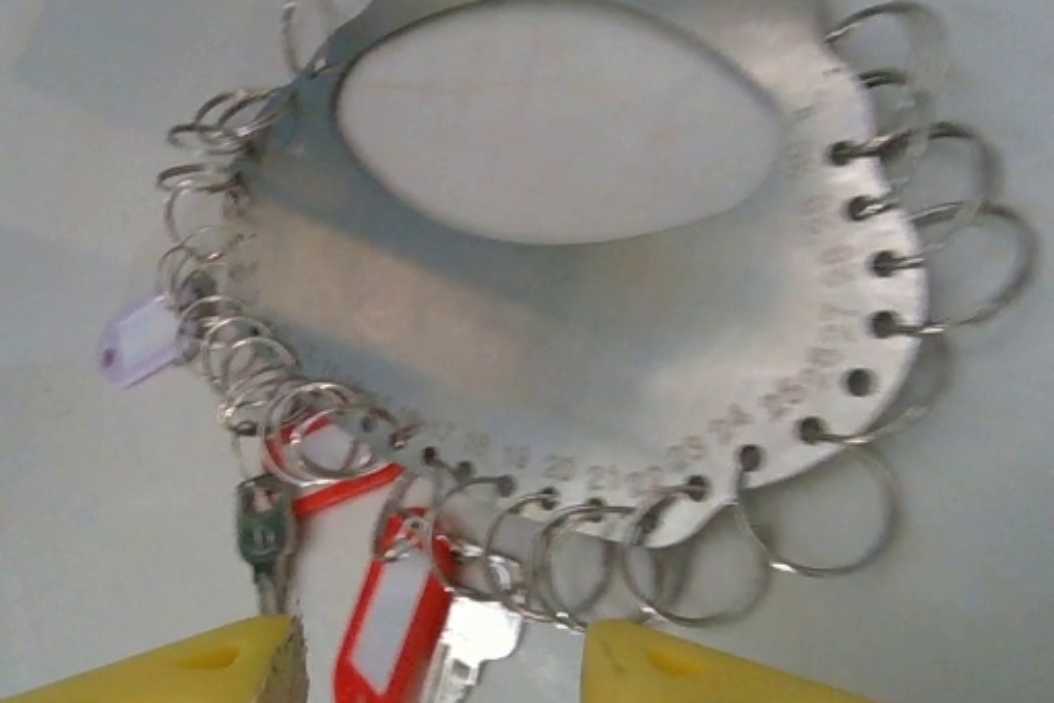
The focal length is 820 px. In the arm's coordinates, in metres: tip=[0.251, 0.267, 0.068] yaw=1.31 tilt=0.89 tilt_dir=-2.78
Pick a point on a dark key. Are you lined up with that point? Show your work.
Dark key: pixel (265, 532)
Where the gripper would land if lowered vertically: (634, 623)
Gap right in the picture ≈ -0.090 m
Gap up in the picture ≈ 0.015 m
Picture right, in the arm's axes = (cos(yaw), sin(yaw)) = (cos(1.31), sin(1.31)) = (0.258, 0.966)
Picture up, in the arm's axes = (-sin(yaw), cos(yaw)) = (-0.966, 0.258)
Move = gap right · picture right + gap up · picture up = -0.090 · (0.258, 0.966) + 0.015 · (-0.966, 0.258) = (-0.038, -0.083) m
Target = tip + move = (0.251, 0.267) + (-0.038, -0.083) = (0.213, 0.184) m
Distance to move = √((-0.038)² + (-0.083)²) = 0.091 m
Lined up (within 0.02 m)? 0.091 ≥ 0.02, so no
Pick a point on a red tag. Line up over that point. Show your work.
Red tag: pixel (387, 639)
Where the gripper would land if lowered vertically: (634, 623)
Gap right in the picture ≈ -0.052 m
Gap up in the picture ≈ -0.006 m
Picture right, in the arm's axes = (cos(yaw), sin(yaw)) = (cos(1.31), sin(1.31)) = (0.258, 0.966)
Picture up, in the arm's axes = (-sin(yaw), cos(yaw)) = (-0.966, 0.258)
Move = gap right · picture right + gap up · picture up = -0.052 · (0.258, 0.966) + (-0.006) · (-0.966, 0.258) = (-0.008, -0.052) m
Target = tip + move = (0.251, 0.267) + (-0.008, -0.052) = (0.243, 0.215) m
Distance to move = √((-0.008)² + (-0.052)²) = 0.053 m
Lined up before moving (within 0.02 m)? 0.053 ≥ 0.02, so no
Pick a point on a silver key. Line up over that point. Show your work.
Silver key: pixel (468, 666)
Where the gripper would land if lowered vertically: (634, 623)
Gap right in the picture ≈ -0.035 m
Gap up in the picture ≈ -0.010 m
Picture right, in the arm's axes = (cos(yaw), sin(yaw)) = (cos(1.31), sin(1.31)) = (0.258, 0.966)
Picture up, in the arm's axes = (-sin(yaw), cos(yaw)) = (-0.966, 0.258)
Move = gap right · picture right + gap up · picture up = -0.035 · (0.258, 0.966) + (-0.010) · (-0.966, 0.258) = (0.001, -0.036) m
Target = tip + move = (0.251, 0.267) + (0.001, -0.036) = (0.252, 0.231) m
Distance to move = √(0.001² + (-0.036)²) = 0.036 m
Lined up before moving (within 0.02 m)? 0.036 ≥ 0.02, so no
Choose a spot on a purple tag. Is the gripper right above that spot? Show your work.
Purple tag: pixel (139, 340)
Where the gripper would land if lowered vertically: (634, 623)
Gap right in the picture ≈ -0.149 m
Gap up in the picture ≈ 0.071 m
Picture right, in the arm's axes = (cos(yaw), sin(yaw)) = (cos(1.31), sin(1.31)) = (0.258, 0.966)
Picture up, in the arm's axes = (-sin(yaw), cos(yaw)) = (-0.966, 0.258)
Move = gap right · picture right + gap up · picture up = -0.149 · (0.258, 0.966) + 0.071 · (-0.966, 0.258) = (-0.107, -0.126) m
Target = tip + move = (0.251, 0.267) + (-0.107, -0.126) = (0.144, 0.141) m
Distance to move = √((-0.107)² + (-0.126)²) = 0.165 m
Lined up (within 0.02 m)? 0.165 ≥ 0.02, so no
